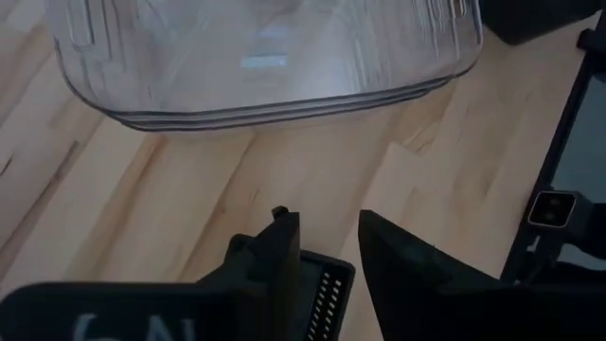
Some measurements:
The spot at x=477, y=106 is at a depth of 38.2 centimeters.
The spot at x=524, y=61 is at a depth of 40.2 centimeters.
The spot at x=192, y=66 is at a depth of 32.0 centimeters.
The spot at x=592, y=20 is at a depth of 42.2 centimeters.
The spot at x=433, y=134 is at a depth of 36.7 centimeters.
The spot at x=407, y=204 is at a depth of 35.3 centimeters.
